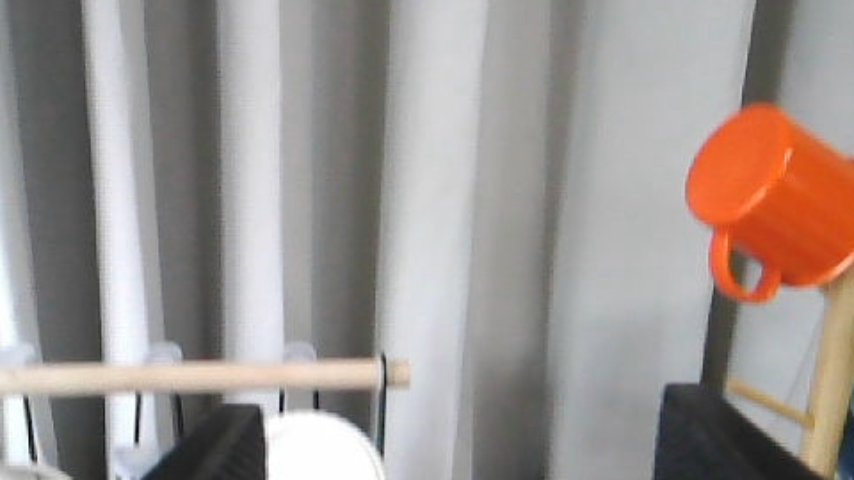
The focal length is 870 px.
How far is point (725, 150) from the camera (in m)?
0.438
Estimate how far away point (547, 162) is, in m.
0.608
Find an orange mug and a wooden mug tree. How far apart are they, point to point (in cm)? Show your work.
Orange mug: at (789, 203), depth ≈ 40.6 cm
Wooden mug tree: at (851, 310), depth ≈ 47.0 cm
Gap across the image ≈ 7.8 cm
Depth gap = 47.0 − 40.6 = 6.4 cm
Total distance = √(gap across the image² + depth gap²) = √(7.8² + 6.4²) = 10.1 cm
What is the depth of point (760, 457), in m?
0.091
